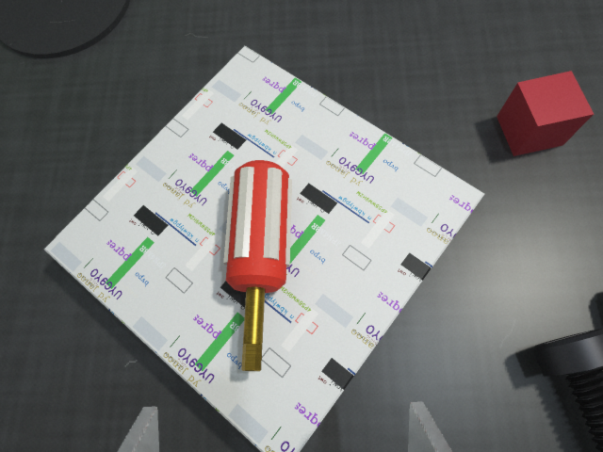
Straight-line range from the fingertips to the block at (544, 113): 184 millimetres.
To aim the arm at the screwdriver, jog it 10 millimetres to the left and 44 millimetres up.
To bring the fingertips to the box at (338, 246), the gripper must move 24 millimetres to the right, 39 millimetres up and 82 millimetres forward.
Compared with the jaws, the point at (518, 381) is off to the right.
